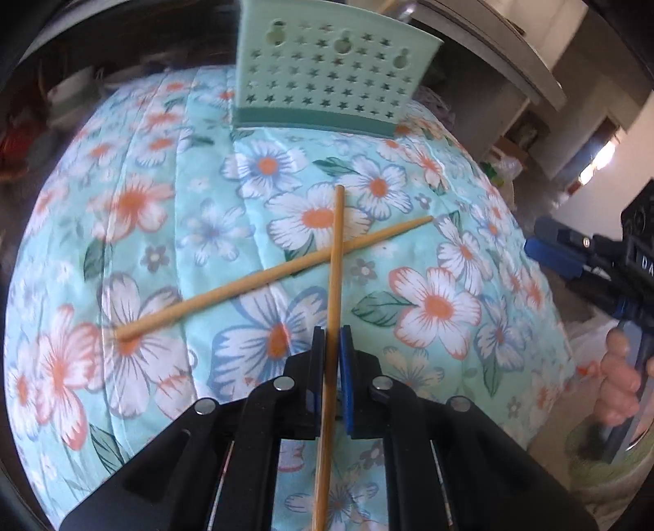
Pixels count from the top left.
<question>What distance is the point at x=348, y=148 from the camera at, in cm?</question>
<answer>19.9 cm</answer>
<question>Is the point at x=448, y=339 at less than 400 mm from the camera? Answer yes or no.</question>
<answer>Yes</answer>
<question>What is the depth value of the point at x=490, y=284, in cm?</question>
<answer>18.2 cm</answer>
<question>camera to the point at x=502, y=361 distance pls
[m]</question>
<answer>0.151 m</answer>
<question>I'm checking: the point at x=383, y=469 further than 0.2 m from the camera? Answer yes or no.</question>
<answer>No</answer>
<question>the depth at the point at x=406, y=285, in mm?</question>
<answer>160 mm</answer>
